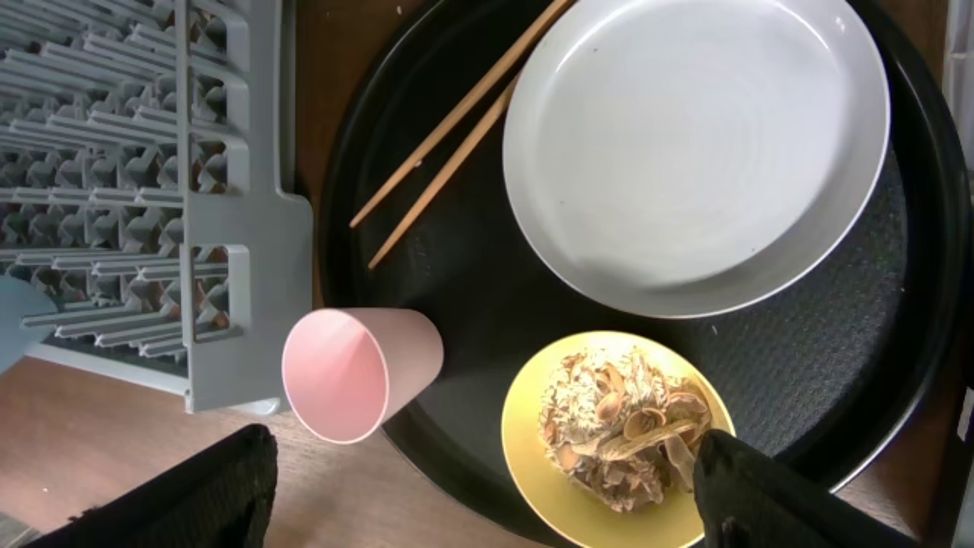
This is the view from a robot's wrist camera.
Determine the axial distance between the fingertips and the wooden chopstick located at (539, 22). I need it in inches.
Approximately 10.4 in.

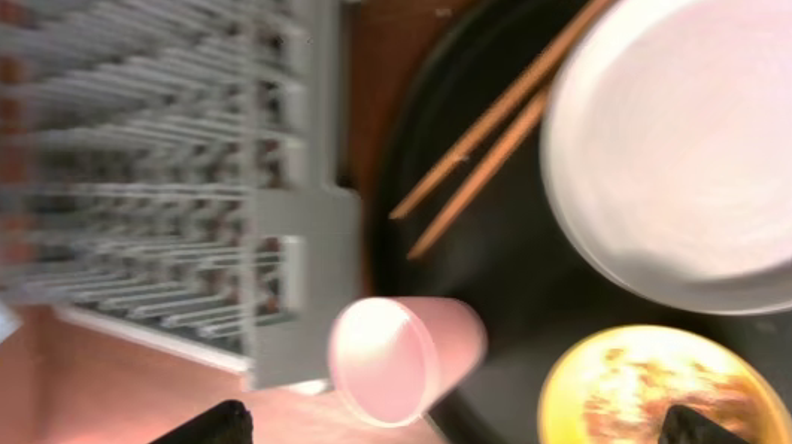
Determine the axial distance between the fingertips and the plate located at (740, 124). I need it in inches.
Approximately 7.7 in.

